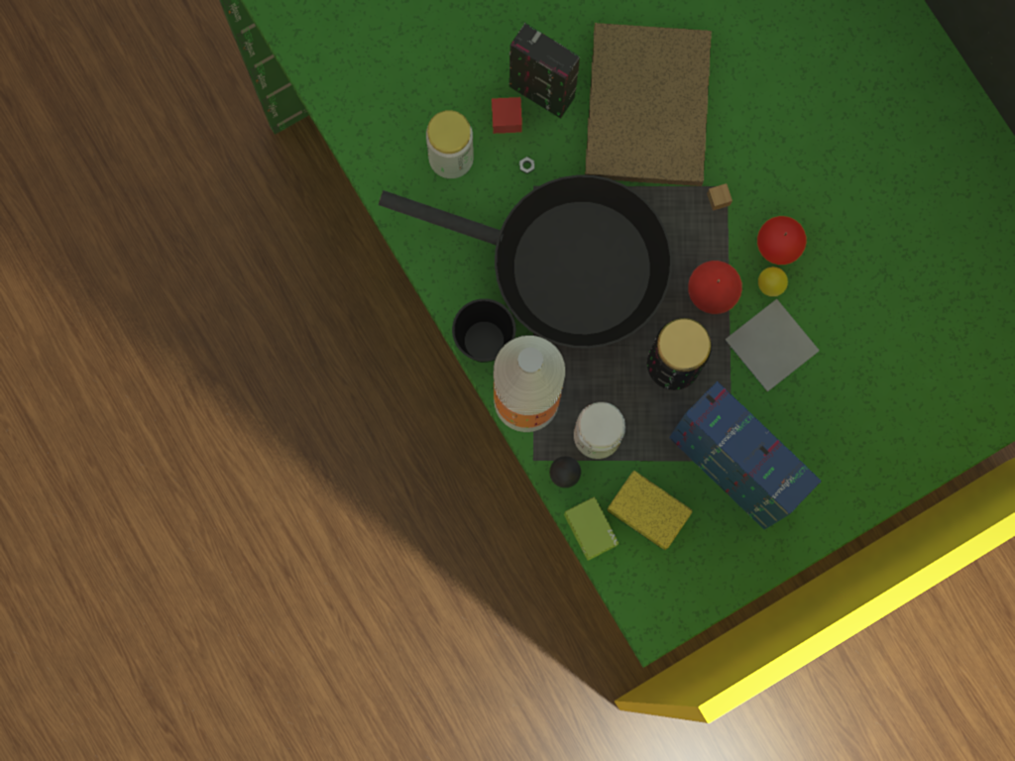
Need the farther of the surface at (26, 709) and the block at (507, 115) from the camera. surface at (26, 709)
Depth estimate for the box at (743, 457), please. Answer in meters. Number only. 2.31
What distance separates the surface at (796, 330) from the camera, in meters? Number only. 2.56
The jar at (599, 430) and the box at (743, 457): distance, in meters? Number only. 0.21
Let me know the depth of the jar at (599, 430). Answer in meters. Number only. 2.43
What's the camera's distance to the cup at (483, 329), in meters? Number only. 2.56
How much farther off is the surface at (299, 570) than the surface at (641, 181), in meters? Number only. 0.85
